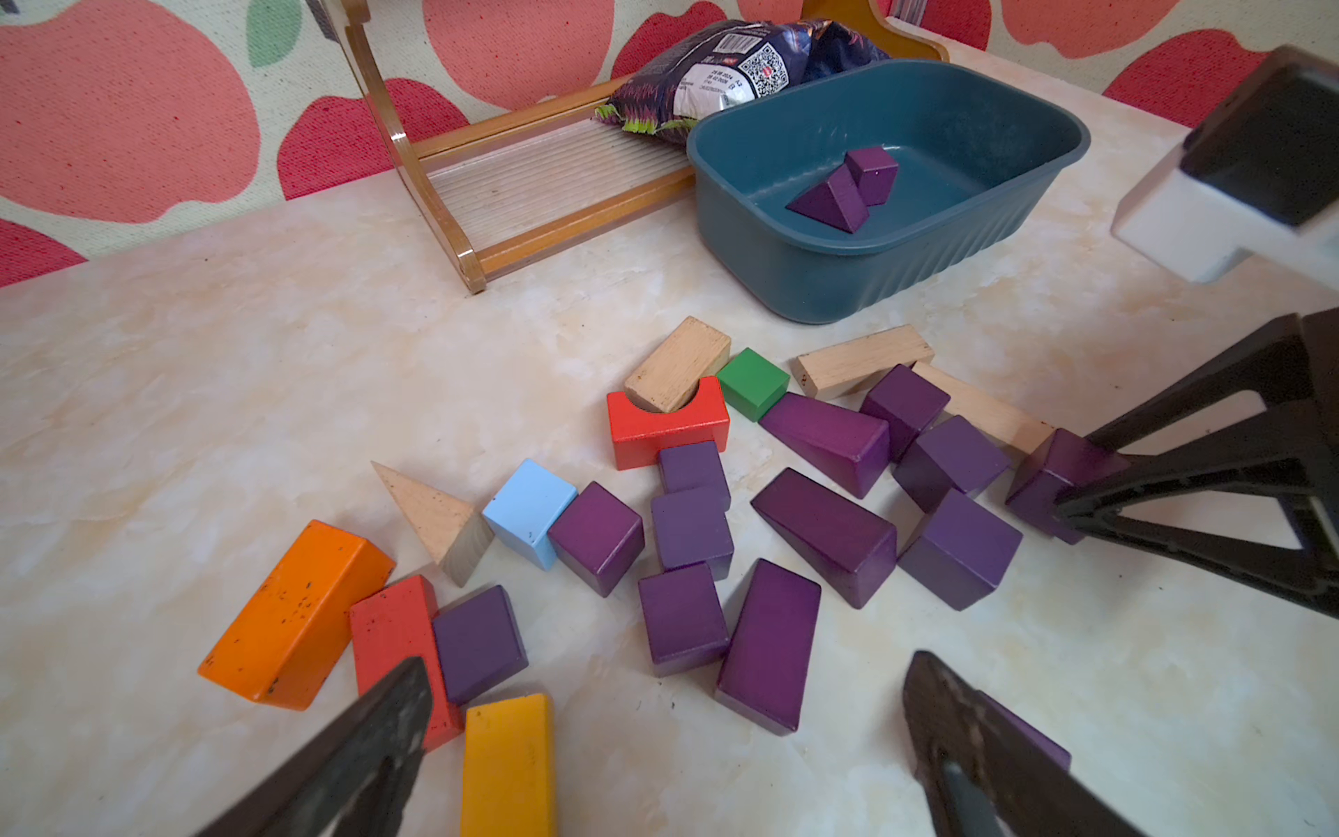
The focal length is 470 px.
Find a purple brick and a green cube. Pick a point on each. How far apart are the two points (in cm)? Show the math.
Purple brick: pixel (839, 536), depth ≈ 20.1 cm
Green cube: pixel (750, 379), depth ≈ 25.6 cm
Offset in the image plane ≈ 7.2 cm
Depth offset = 25.6 - 20.1 = 5.5 cm
Total distance = √(offset in the image plane² + depth offset²) = √(7.2² + 5.5²) = 9.1 cm
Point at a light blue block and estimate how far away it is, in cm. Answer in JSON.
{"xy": [537, 495], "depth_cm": 20.4}
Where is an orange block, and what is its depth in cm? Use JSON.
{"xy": [272, 660], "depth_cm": 17.0}
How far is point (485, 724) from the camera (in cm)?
16.7
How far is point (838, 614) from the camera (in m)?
0.20
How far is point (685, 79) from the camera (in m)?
0.37
